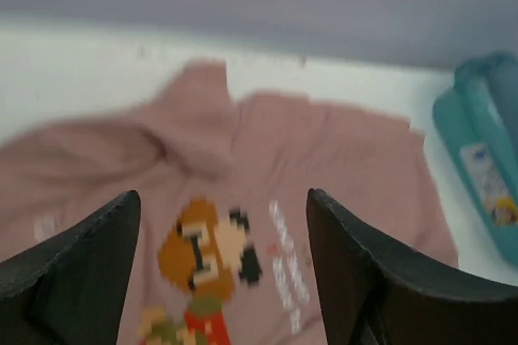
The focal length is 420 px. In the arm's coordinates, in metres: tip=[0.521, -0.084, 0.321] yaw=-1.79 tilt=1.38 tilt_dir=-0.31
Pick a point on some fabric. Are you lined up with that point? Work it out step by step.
Fabric: pixel (222, 298)
Where the gripper would land if it went straight down: (96, 295)
Offset right in the image ≈ 0.126 m
Offset up in the image ≈ 0.005 m
Image right, in the arm's axes = (cos(yaw), sin(yaw)) = (cos(-1.79), sin(-1.79)) = (-0.217, -0.976)
Image up, in the arm's axes = (-sin(yaw), cos(yaw)) = (0.976, -0.217)
Move = offset right * image right + offset up * image up = 0.126 * (-0.217, -0.976) + 0.005 * (0.976, -0.217) = (-0.022, -0.124) m
Goal = tip + move = (0.521, -0.084) + (-0.022, -0.124) = (0.499, -0.208) m
Length of the move = sqrt((-0.022)^2 + (-0.124)^2) = 0.126 m
Lined up (within 0.02 m)? 0.126 >= 0.02, so no
